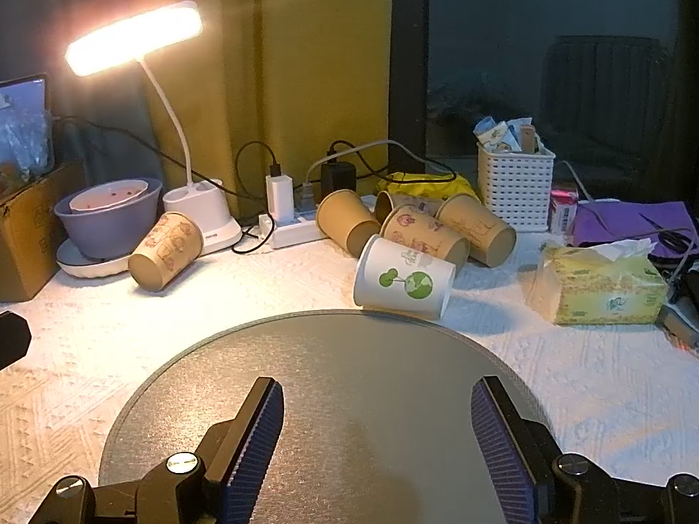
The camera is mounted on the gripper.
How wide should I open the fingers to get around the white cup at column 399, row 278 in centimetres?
5.7 cm

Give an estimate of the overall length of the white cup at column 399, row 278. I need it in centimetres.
8.5 cm

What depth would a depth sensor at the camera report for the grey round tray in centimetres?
21.3 cm

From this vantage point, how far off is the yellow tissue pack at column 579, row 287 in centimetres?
34.2 cm

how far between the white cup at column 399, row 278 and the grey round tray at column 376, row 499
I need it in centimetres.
19.6 cm

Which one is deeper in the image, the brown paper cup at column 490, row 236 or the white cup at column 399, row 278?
the brown paper cup

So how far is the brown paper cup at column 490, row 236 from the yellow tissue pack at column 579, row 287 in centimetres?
12.8 cm

